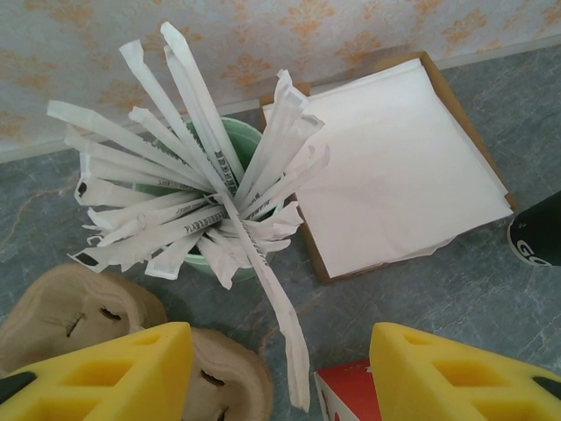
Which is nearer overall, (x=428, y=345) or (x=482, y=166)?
(x=428, y=345)

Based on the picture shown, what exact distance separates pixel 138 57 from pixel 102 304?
0.20 m

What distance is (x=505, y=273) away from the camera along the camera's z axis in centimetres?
38.1

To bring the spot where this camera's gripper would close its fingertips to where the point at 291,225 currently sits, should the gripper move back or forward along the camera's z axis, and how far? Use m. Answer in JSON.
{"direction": "forward", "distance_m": 0.081}

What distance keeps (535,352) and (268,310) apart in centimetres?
28.2

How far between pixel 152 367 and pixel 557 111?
0.57 metres

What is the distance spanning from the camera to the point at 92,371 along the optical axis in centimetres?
7.1

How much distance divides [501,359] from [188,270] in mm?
337

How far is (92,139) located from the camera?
19.7cm

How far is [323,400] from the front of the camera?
329 millimetres

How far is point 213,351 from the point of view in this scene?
24.7 centimetres

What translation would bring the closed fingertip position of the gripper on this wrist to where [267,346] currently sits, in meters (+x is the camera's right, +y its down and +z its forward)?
(-0.010, 0.103, 0.259)

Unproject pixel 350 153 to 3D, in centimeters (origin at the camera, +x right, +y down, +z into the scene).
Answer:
(8.0, -6.3, 37.5)

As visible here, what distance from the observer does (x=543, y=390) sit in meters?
0.06

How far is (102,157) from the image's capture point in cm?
19.9

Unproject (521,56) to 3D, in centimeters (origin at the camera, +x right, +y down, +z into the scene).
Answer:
(33.8, -21.4, 47.2)

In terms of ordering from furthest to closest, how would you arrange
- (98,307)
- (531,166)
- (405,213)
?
1. (531,166)
2. (405,213)
3. (98,307)

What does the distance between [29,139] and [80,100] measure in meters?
0.10

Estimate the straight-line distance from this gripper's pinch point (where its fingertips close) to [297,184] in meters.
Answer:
0.12

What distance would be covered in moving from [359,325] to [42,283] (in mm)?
296

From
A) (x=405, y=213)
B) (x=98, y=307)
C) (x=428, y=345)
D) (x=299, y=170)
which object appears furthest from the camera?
(x=405, y=213)

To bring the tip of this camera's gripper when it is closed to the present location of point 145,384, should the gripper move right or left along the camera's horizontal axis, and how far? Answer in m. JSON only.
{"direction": "left", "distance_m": 0.026}

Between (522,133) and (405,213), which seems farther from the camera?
(522,133)

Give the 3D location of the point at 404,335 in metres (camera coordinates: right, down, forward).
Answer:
(0.030, 0.029, 0.081)

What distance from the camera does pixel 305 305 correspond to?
14.39 inches

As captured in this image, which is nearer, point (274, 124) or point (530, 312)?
point (274, 124)

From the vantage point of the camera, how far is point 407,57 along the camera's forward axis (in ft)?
1.32
